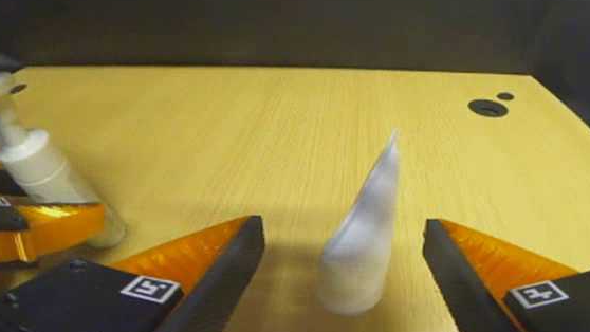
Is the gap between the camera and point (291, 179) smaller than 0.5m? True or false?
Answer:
true
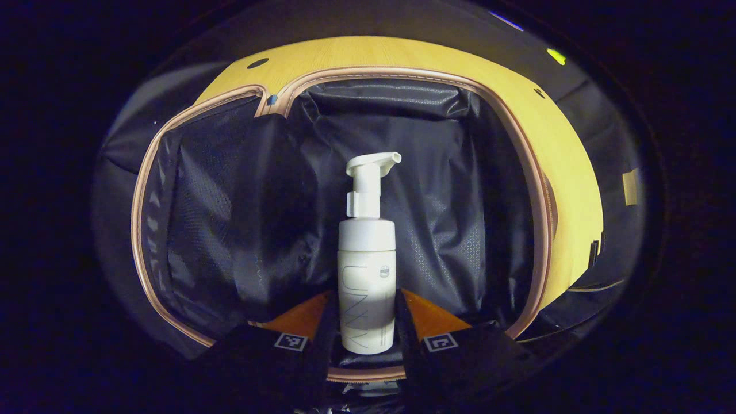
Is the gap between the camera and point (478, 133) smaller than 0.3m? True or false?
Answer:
true
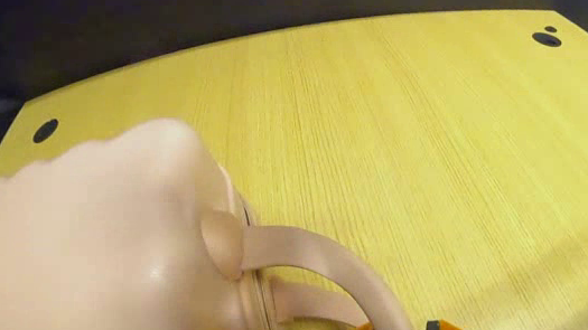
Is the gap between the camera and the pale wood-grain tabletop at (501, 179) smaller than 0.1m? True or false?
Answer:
false
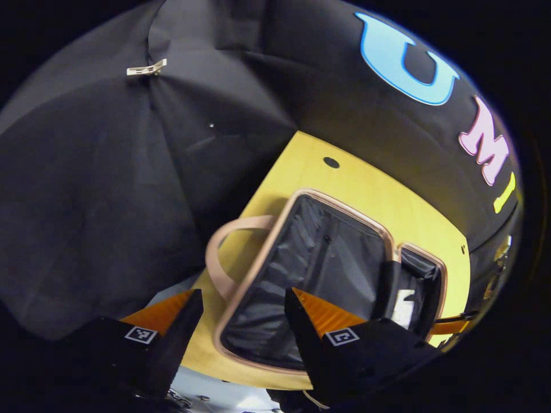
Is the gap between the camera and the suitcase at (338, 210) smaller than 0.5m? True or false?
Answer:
true
